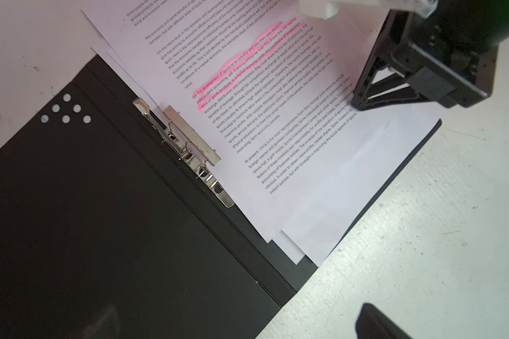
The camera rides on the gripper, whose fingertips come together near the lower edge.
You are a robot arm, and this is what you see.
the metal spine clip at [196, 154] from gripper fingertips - 6.8 inches
